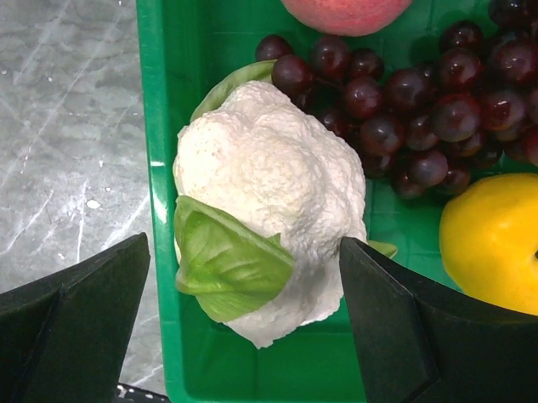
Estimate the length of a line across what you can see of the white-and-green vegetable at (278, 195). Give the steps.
True span ~ 9.1 cm
Edge pixels: (180, 291), (338, 138)
Span in the image = sqrt((338 - 180)**2 + (291 - 138)**2) = 220 px
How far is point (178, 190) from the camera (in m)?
0.145
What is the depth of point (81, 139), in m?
0.235
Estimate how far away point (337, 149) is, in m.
0.157
